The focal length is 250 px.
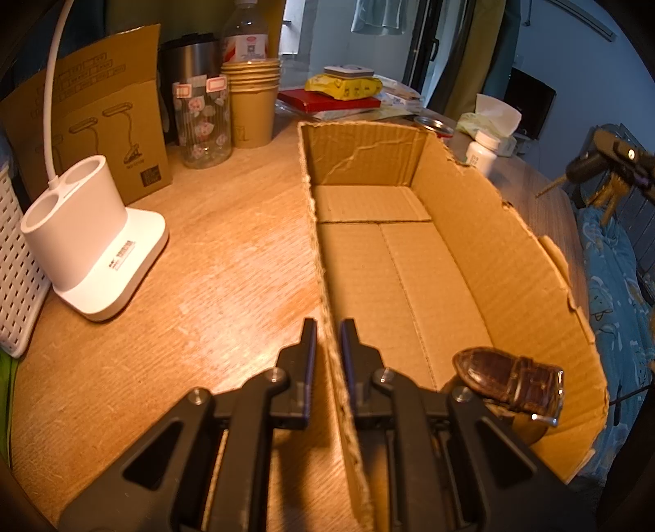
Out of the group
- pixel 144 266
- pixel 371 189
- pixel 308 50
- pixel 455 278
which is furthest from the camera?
pixel 308 50

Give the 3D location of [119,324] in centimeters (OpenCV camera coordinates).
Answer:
(-13.5, 4.0, 12.0)

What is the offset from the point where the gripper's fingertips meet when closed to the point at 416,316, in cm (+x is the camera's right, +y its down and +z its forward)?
(5.8, -0.1, 2.0)

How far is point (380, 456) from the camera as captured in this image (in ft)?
0.311

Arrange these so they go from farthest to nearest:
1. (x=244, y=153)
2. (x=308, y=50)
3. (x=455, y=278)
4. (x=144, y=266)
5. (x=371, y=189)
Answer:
1. (x=308, y=50)
2. (x=244, y=153)
3. (x=371, y=189)
4. (x=455, y=278)
5. (x=144, y=266)

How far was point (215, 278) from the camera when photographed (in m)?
0.155

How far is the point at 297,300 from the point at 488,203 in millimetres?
145

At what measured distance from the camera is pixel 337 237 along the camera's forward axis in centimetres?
18.9

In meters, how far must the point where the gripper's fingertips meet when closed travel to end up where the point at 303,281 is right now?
0.042

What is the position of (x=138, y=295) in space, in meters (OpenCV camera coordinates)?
(-0.128, 0.022, 0.136)

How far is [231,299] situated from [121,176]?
7.04 inches

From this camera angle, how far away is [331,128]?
0.191m

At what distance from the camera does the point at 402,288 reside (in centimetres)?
16.4

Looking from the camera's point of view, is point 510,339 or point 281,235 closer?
point 510,339

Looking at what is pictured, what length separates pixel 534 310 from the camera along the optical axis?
10.7 centimetres

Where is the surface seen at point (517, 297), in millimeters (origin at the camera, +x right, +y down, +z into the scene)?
(119, 21, 121)

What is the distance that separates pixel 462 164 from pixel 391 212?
0.076m

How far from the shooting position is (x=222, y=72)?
207 mm

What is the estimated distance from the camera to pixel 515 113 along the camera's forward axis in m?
0.343

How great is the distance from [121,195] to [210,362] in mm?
200

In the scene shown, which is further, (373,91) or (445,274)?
(373,91)

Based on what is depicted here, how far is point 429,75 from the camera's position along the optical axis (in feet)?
2.866

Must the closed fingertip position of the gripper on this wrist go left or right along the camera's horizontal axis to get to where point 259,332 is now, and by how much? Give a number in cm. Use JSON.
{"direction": "left", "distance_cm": 3.7}

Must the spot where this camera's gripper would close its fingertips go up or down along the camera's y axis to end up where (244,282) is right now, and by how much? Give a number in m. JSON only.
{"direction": "up", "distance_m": 0.023}

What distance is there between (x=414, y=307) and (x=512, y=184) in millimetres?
358

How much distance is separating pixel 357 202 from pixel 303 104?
24.2 cm

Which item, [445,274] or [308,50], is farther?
[308,50]
